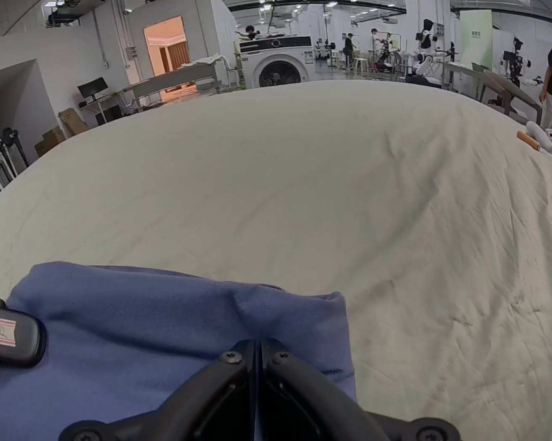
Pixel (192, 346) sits 3.5 in from the camera.
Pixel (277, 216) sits 8.0 in from the camera.
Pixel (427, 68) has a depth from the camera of 137.6 in.
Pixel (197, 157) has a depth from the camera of 12.5 in.
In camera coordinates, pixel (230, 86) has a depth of 216.0 in.
